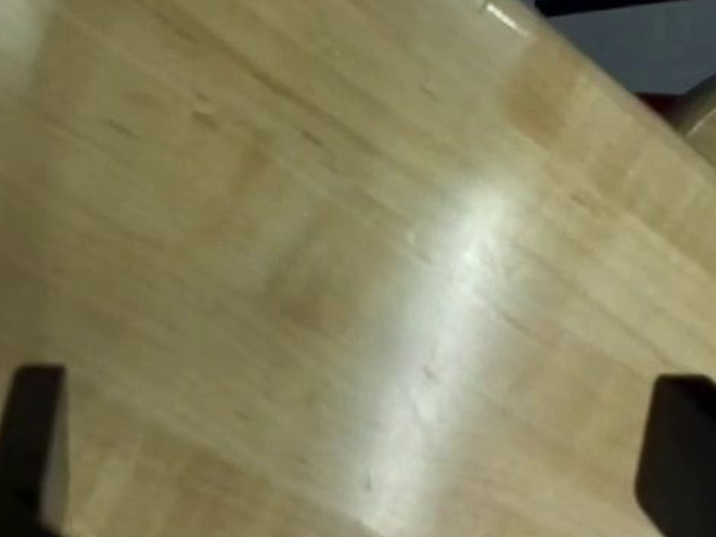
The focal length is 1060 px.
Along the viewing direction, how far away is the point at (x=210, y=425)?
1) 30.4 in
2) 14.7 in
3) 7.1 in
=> 3
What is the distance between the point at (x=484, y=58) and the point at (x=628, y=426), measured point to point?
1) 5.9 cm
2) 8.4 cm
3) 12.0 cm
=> 2
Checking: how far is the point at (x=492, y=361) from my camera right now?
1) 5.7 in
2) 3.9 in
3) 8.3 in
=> 3
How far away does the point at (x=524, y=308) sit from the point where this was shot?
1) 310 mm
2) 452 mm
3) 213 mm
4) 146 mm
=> 3
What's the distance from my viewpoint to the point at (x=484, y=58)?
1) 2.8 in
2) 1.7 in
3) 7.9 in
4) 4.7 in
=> 3
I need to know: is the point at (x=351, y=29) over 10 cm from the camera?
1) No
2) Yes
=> 2
